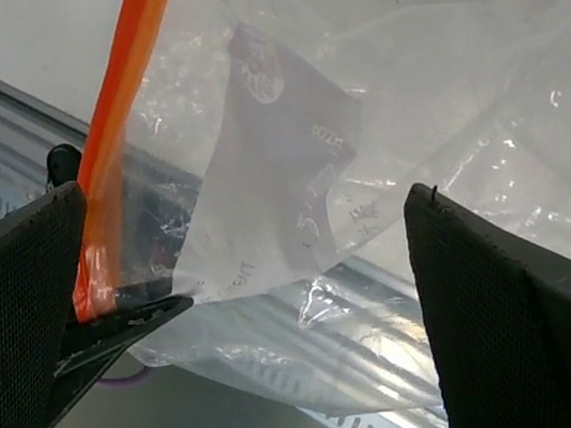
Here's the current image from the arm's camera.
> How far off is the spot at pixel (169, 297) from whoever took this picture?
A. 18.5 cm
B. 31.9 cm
A
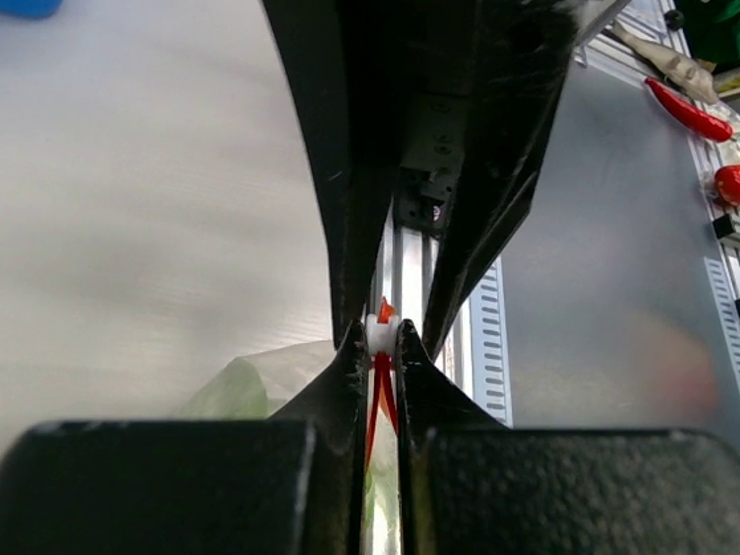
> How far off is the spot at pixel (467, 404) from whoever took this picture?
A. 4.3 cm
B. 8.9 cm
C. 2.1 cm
B
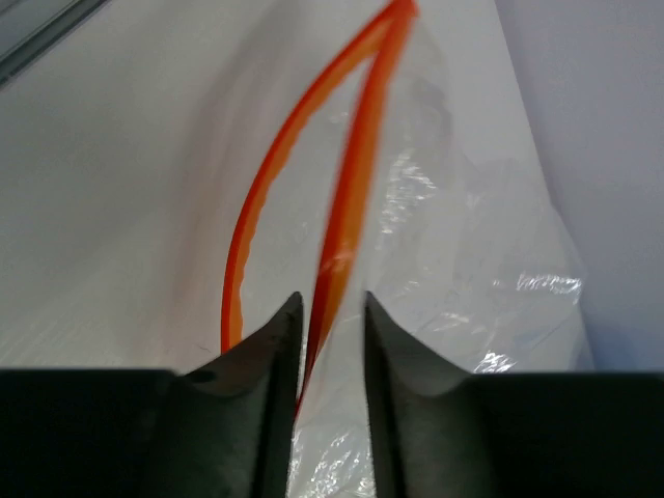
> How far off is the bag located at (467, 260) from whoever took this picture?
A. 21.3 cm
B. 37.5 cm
B
